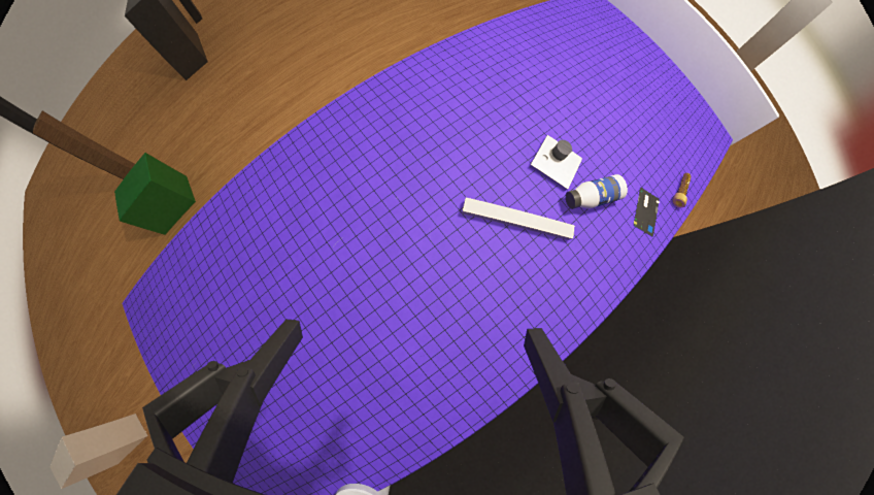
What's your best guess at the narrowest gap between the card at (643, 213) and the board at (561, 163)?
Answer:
14.0 cm
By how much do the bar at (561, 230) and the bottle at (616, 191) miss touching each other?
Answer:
2.6 cm
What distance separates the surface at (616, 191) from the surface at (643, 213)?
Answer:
10.4 cm
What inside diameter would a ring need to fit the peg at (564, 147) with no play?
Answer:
2.9 cm
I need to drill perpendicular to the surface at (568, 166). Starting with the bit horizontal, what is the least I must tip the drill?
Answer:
90 deg
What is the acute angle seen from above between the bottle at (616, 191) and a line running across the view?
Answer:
16 deg
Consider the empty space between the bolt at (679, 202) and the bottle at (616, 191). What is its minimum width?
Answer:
15.1 cm
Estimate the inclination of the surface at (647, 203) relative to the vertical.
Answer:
90 deg
